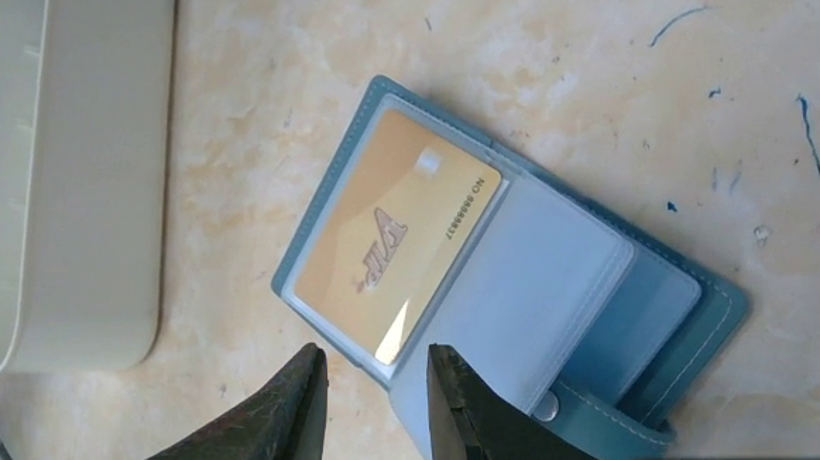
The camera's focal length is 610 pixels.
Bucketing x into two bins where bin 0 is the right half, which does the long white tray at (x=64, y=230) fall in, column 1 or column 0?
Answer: Column 1.
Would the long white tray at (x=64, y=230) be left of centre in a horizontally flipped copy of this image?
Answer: No.
